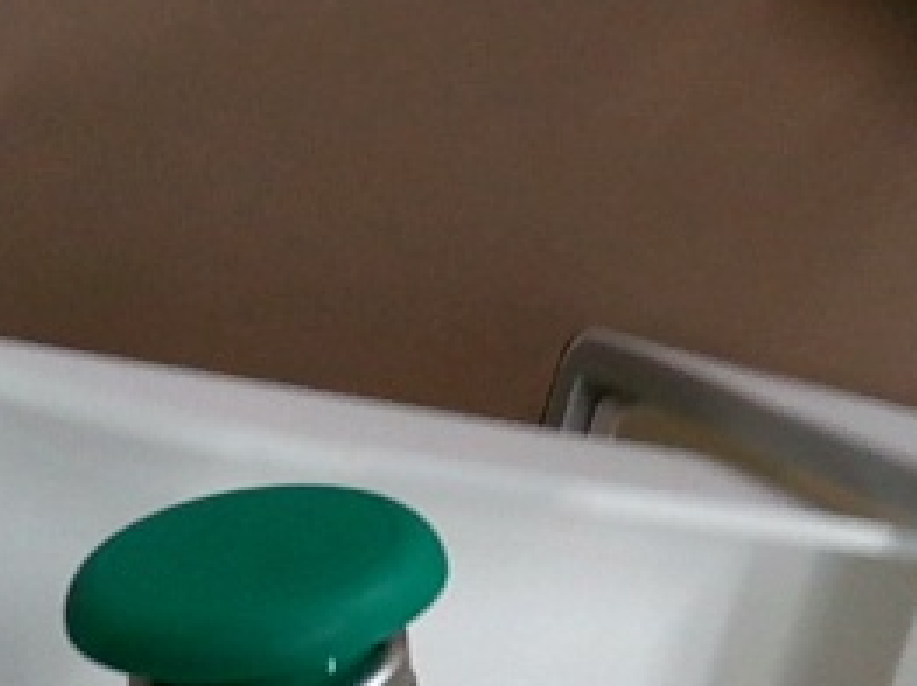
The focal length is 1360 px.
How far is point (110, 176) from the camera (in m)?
0.33
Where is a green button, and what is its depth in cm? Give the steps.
Pixel: (253, 603)
Endpoints: (68, 603), (428, 603)
Span in pixels = 428 − 68 = 360 px
True span ≈ 3.5 cm
Distance from the camera = focal length × true span / span in pixels = 1360 × 3.5 / 360 = 13.2 cm
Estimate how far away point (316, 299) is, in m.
0.35
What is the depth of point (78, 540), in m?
0.27
